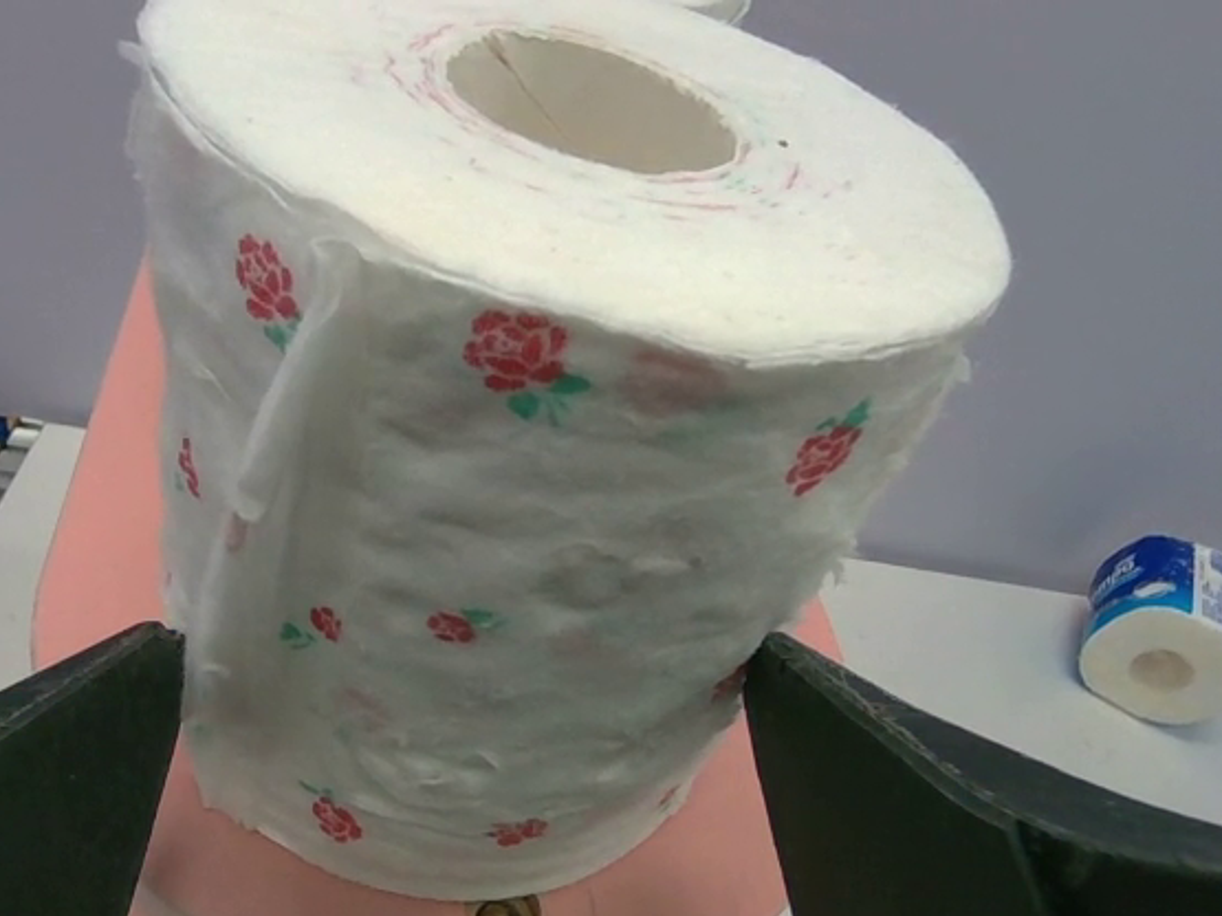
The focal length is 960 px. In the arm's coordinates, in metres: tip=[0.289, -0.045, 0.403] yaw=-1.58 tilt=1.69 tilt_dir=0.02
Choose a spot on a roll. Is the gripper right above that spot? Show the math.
Roll: at (584, 274)
Spot straight below the gripper: (459, 648)
Offset right in the picture ≈ -0.002 m
Offset up in the picture ≈ -0.017 m (as if seen from straight overhead; perspective puts the point's pixel above the landing spot)
Picture right, in the arm's axes = (cos(yaw), sin(yaw)) = (cos(-1.58), sin(-1.58)) = (-0.009, -1.000)
Picture up, in the arm's axes = (-sin(yaw), cos(yaw)) = (1.000, -0.009)
Move = offset right × picture right + offset up × picture up = -0.002 × (-0.009, -1.000) + (-0.017) × (1.000, -0.009) = (-0.017, 0.002) m
Target = tip + move = (0.289, -0.045) + (-0.017, 0.002) = (0.272, -0.043) m
Distance to move = √((-0.017)² + 0.002²) = 0.017 m
Lined up (within 0.02 m)? 0.017 < 0.02, so yes
